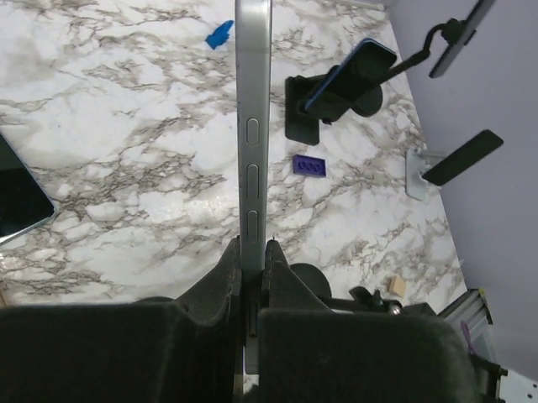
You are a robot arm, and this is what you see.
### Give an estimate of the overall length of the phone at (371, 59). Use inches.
Somewhere around 5.7 inches.

